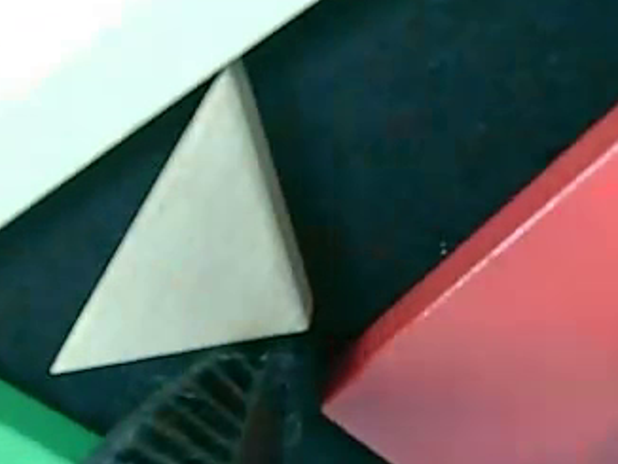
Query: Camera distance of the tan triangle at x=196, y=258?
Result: Around 10.9 cm
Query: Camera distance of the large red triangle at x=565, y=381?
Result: Around 10.7 cm
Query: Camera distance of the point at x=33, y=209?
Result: Around 11.2 cm
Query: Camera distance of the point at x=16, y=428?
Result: Around 12.3 cm
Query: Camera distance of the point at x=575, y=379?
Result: Around 10.6 cm
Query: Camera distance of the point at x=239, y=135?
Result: Around 9.9 cm
